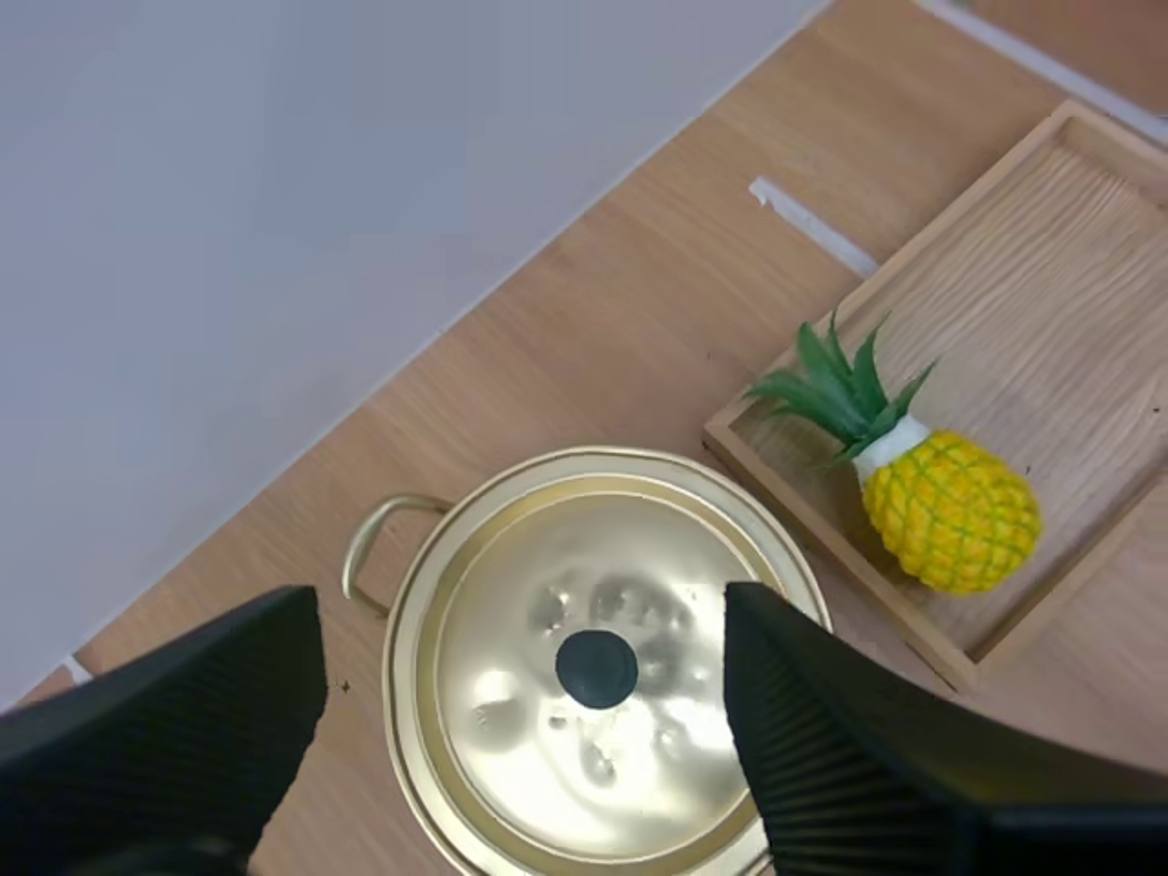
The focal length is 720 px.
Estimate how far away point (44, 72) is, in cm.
18.4
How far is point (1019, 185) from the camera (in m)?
0.329
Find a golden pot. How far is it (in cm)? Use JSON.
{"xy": [557, 729], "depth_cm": 22.6}
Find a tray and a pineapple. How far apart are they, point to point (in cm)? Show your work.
Tray: at (1032, 287), depth ≈ 31.5 cm
Pineapple: at (946, 506), depth ≈ 24.3 cm
Difference across the image ≈ 11.7 cm
Depth difference = 31.5 - 24.3 = 7.2 cm
Straight-line distance = √(difference across the image² + depth difference²) = √(11.7² + 7.2²) = 13.7 cm
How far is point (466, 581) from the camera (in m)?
0.247
